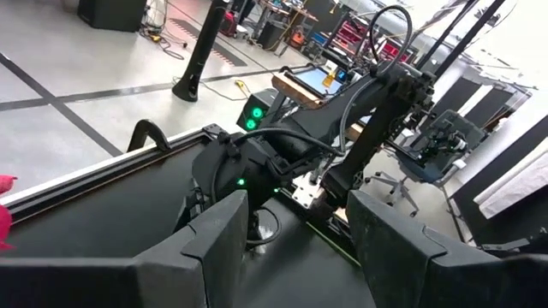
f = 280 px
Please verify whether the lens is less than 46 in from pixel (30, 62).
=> no
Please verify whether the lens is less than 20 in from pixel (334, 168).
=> no
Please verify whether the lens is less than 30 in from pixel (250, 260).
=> yes
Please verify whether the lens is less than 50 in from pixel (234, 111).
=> no
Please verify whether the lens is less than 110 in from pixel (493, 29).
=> no
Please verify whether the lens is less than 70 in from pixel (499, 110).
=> no
